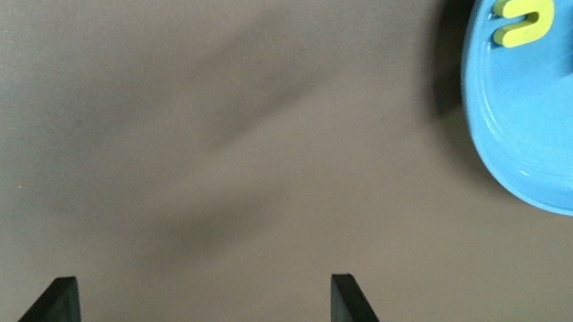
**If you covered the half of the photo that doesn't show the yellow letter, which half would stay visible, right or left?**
right

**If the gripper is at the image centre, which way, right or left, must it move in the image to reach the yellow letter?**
right

